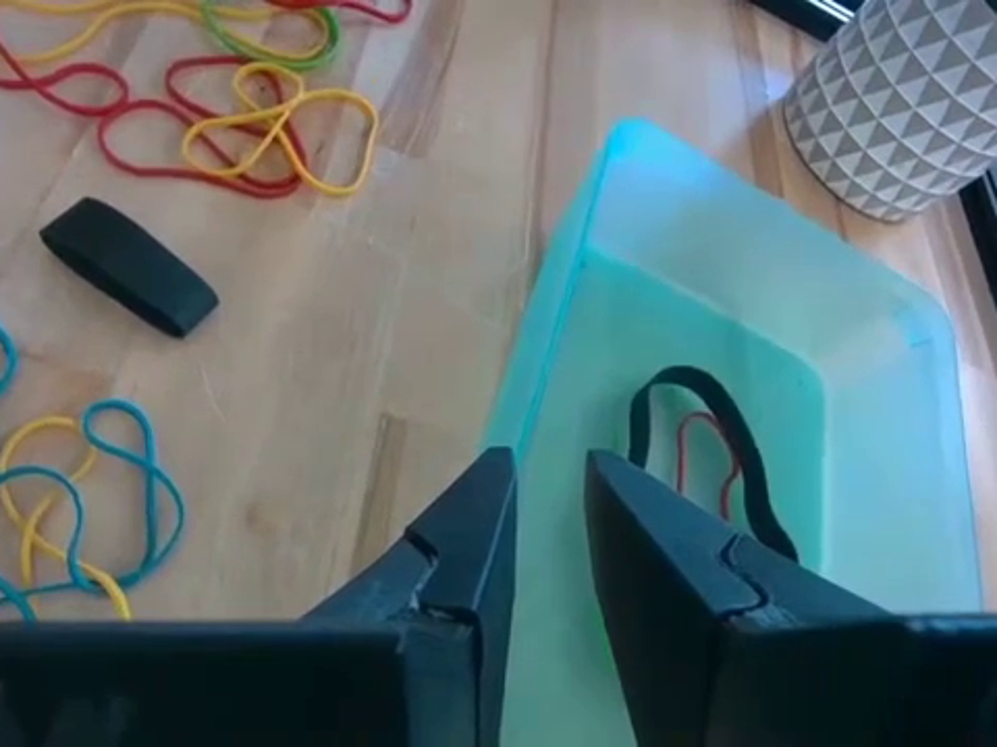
The shallow translucent green plastic bin seen at (x=696, y=277) right of the gripper?
yes

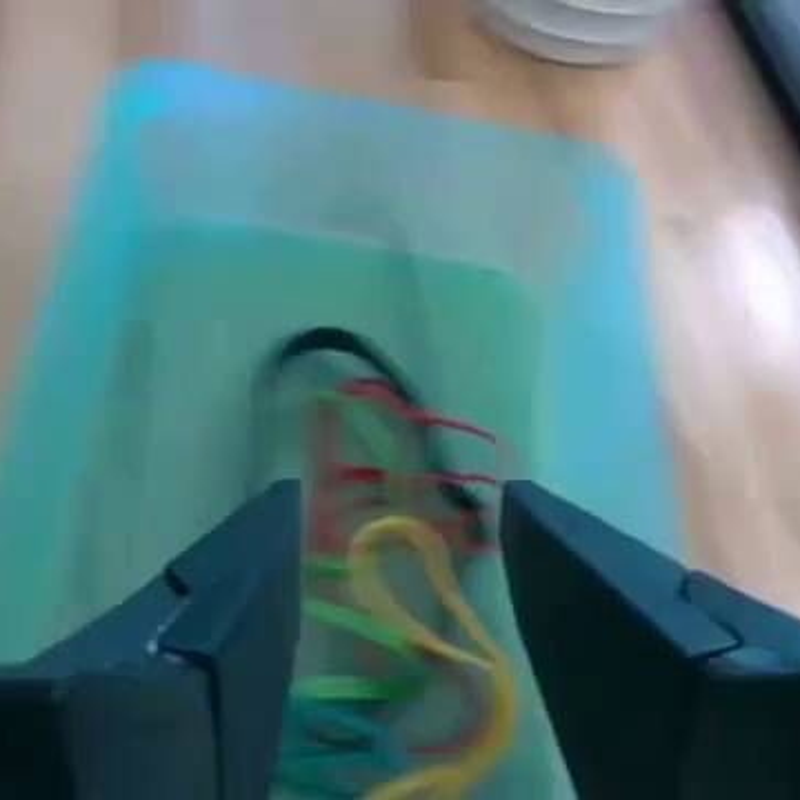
The shallow translucent green plastic bin seen at (x=292, y=210) right of the gripper?
no

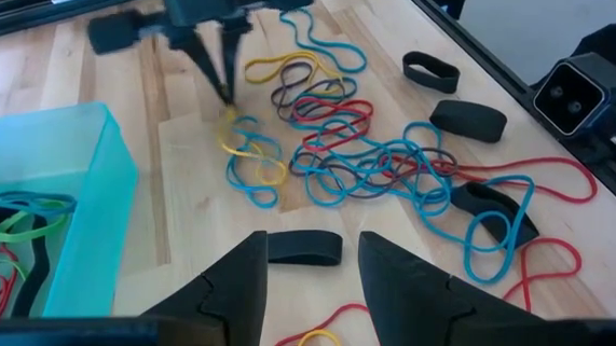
The shallow translucent green plastic bin seen at (x=50, y=151) right of the gripper?
no

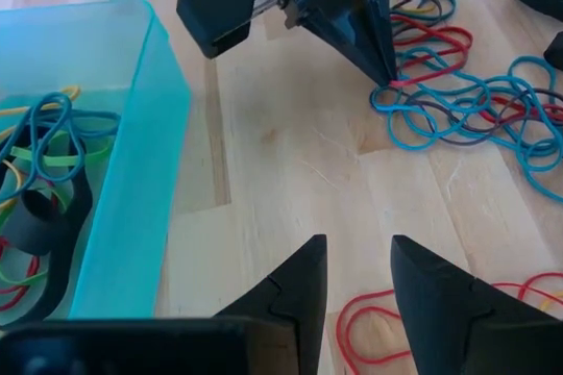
The shallow translucent green plastic bin seen at (x=93, y=46) right of the gripper?
no

